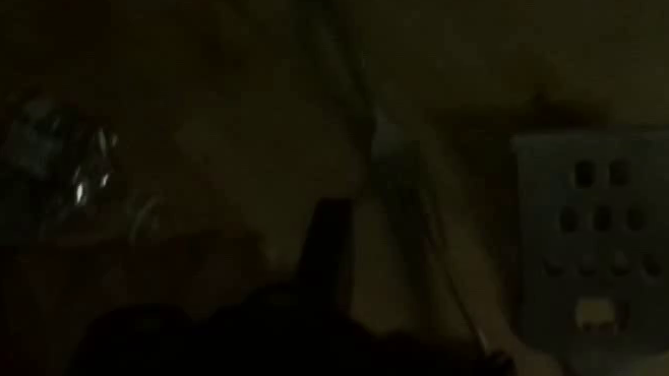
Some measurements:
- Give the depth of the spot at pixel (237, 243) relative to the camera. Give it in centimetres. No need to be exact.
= 44
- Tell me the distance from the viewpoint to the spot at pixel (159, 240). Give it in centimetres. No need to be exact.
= 45
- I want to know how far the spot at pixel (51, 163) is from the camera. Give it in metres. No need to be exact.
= 0.45
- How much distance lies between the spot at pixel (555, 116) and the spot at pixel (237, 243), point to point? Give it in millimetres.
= 193
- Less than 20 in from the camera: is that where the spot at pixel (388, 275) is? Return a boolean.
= True
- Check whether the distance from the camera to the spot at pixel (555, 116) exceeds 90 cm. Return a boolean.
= False
